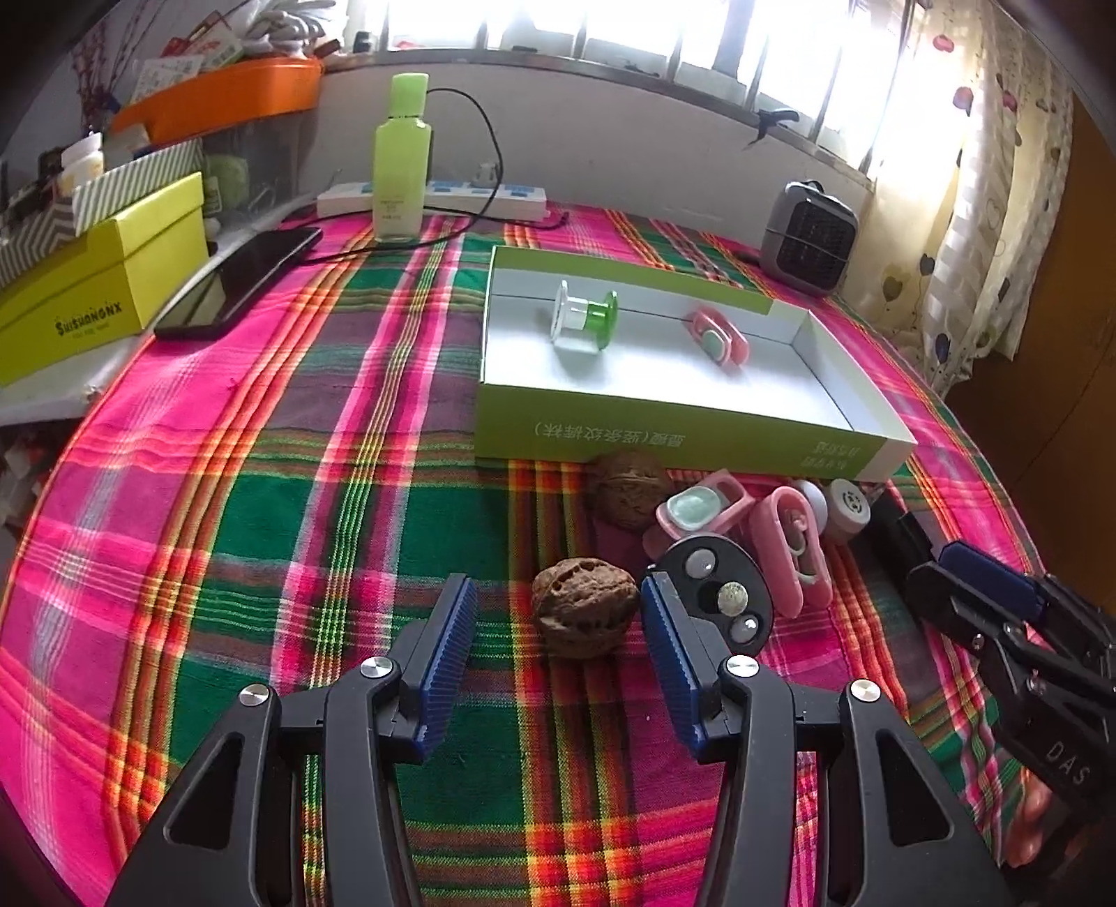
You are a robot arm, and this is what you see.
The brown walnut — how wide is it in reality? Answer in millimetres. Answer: ~29 mm.
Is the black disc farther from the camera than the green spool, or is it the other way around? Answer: The green spool.
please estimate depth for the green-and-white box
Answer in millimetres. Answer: ~167 mm.
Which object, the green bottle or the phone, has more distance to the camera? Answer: The green bottle.
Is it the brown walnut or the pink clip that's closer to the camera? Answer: The brown walnut.
